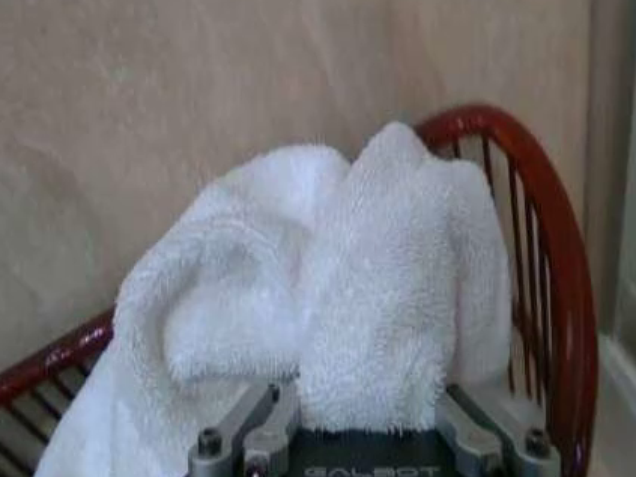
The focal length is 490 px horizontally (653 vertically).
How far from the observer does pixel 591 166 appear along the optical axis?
1.323ft

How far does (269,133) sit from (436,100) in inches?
4.74

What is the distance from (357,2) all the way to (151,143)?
143 millimetres

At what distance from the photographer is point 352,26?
0.300m

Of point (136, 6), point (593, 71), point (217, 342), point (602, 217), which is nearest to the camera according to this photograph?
point (217, 342)

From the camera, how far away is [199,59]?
28.6 centimetres

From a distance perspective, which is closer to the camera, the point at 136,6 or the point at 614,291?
the point at 136,6

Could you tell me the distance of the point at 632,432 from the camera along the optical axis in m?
0.483

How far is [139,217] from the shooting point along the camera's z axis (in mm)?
322

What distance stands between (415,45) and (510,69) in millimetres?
81

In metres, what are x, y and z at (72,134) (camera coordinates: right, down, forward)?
(-0.144, -0.046, 0.287)

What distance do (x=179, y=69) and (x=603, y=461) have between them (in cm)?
52.3

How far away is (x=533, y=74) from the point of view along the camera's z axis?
1.157 ft

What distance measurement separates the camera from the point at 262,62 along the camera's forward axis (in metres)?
0.297

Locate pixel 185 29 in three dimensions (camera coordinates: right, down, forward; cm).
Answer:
(-7.5, -9.0, 27.6)

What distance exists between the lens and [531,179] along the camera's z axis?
279mm

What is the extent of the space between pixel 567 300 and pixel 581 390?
3.3 centimetres

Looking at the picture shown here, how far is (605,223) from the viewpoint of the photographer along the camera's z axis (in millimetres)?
424

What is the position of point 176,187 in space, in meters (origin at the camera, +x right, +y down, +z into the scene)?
(-0.092, -0.026, 0.319)

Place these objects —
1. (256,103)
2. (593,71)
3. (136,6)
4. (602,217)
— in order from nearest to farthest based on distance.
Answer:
(136,6) → (256,103) → (593,71) → (602,217)

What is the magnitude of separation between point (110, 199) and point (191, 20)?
103 mm

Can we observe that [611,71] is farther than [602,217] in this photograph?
No

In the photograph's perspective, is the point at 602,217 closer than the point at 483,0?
No
